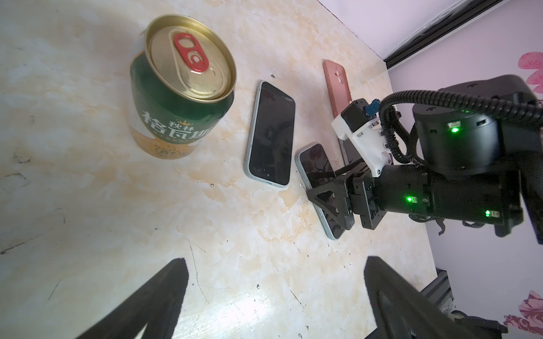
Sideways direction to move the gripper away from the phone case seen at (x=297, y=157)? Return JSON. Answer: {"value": "left"}
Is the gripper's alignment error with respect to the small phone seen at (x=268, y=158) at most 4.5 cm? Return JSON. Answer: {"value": true}
